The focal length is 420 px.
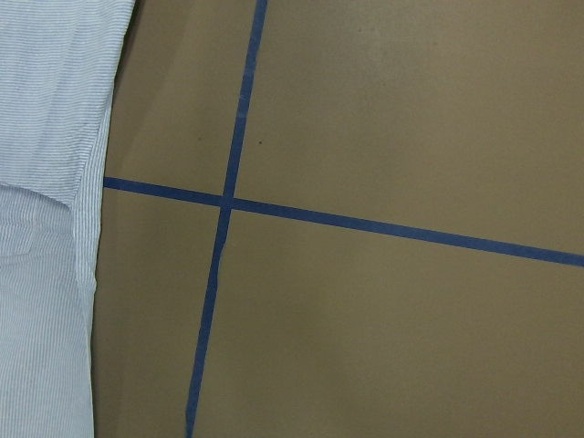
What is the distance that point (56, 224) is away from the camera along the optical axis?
38.0 centimetres

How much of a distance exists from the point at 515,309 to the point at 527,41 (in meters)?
0.230

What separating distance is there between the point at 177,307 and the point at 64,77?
226 millimetres

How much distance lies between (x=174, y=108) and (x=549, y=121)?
325 millimetres

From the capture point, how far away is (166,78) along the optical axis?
37.5 cm

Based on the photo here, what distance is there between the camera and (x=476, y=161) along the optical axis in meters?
0.363

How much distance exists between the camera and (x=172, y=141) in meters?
0.376

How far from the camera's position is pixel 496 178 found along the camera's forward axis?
362mm

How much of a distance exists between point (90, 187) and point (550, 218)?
39.7 centimetres

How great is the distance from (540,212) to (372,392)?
0.697 ft

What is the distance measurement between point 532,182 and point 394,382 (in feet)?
0.686

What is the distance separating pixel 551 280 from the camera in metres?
0.361

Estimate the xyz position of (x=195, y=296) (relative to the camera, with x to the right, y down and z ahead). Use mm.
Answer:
(-87, 70, 376)

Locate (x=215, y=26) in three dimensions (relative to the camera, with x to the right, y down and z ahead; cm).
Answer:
(-6.8, -17.0, 37.3)

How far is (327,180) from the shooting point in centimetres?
36.9

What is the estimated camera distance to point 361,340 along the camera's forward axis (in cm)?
36.9

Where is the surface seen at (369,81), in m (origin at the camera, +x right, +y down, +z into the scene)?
(0.066, -0.118, 0.367)

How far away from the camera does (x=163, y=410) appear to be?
1.238 feet
